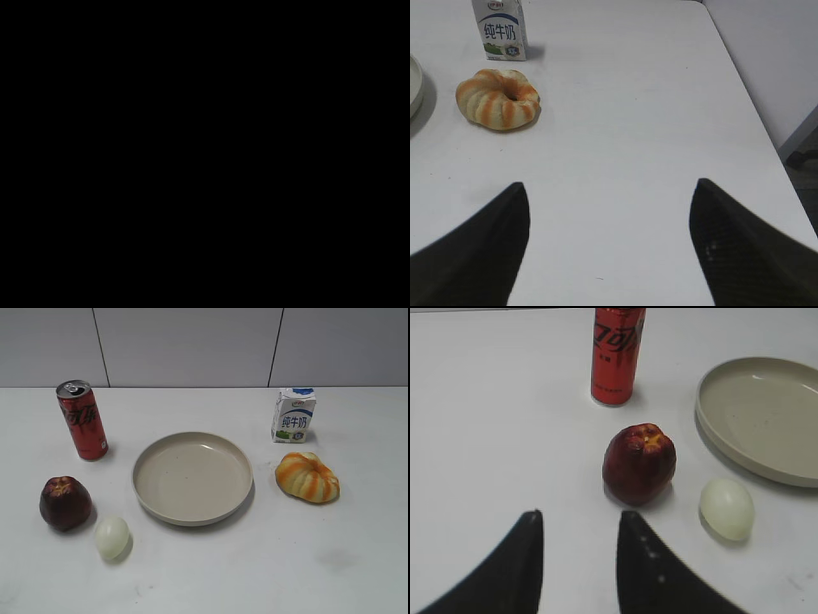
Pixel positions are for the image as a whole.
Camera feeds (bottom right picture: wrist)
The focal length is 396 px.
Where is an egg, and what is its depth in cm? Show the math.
Pixel: (726, 508)
Endpoints: (716, 531), (740, 483)
Size in pixels = √((740 − 716)² + (531 − 483)²) = 54 px
True size ≈ 4.6 cm
Distance from the camera = focal length × true size ÷ size in pixels = 396 × 4.6 ÷ 54 = 33.7 cm
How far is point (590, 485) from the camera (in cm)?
39.6
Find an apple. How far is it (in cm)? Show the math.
Pixel: (639, 463)
Endpoints: (610, 492), (667, 435)
Size in pixels = √((667 − 610)² + (492 − 435)²) = 81 px
True size ≈ 7.4 cm
Distance from the camera = focal length × true size ÷ size in pixels = 396 × 7.4 ÷ 81 = 36.2 cm
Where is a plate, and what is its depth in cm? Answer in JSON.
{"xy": [716, 427], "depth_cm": 44.2}
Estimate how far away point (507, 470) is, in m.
0.411
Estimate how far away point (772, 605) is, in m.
0.313
